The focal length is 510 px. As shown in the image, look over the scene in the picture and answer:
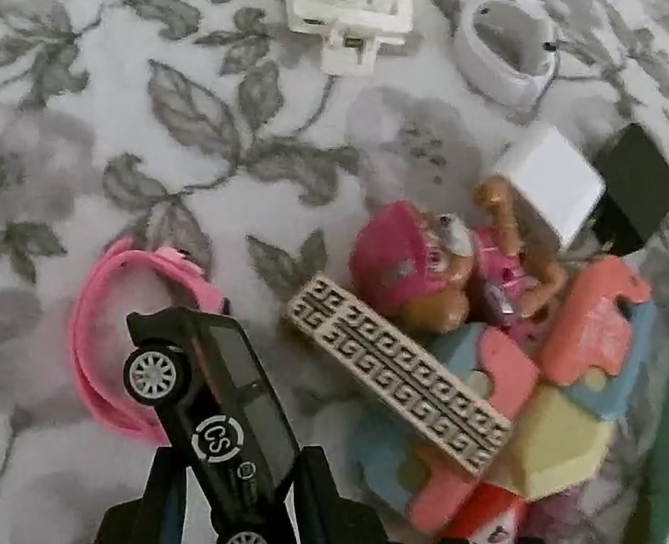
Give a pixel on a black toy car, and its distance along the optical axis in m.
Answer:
(215, 425), 0.101 m

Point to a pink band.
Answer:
[111,335]

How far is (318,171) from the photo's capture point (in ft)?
0.64

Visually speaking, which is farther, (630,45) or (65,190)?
(630,45)

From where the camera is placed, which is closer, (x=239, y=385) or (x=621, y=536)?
(x=239, y=385)

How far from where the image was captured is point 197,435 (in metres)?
0.10

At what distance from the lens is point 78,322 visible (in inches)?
5.75

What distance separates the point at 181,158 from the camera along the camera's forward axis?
0.18 meters

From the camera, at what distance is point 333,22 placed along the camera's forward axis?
0.629 ft

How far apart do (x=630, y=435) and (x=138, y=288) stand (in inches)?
8.50

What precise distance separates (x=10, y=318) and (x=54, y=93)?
3.78 inches

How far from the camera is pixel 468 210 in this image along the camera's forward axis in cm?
20.5

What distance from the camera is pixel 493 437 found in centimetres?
13.7

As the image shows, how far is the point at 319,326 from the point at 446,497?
0.227 feet

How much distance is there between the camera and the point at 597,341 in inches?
6.63

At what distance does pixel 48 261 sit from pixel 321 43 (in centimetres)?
14.7

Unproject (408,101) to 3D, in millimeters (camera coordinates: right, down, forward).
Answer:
(34, -74, 214)

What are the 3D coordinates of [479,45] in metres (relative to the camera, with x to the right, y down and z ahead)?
(0.070, -0.104, 0.213)

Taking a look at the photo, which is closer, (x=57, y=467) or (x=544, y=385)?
(x=57, y=467)
